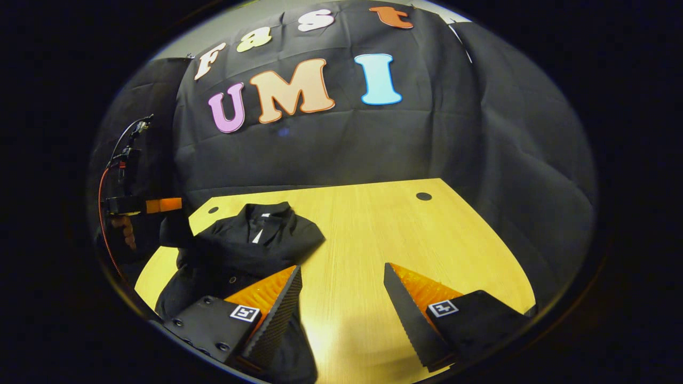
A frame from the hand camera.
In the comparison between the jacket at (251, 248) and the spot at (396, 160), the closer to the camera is the jacket at (251, 248).
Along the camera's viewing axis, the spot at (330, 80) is 0.539 m out.
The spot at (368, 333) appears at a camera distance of 0.205 m.
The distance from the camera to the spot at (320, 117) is 0.638 m.
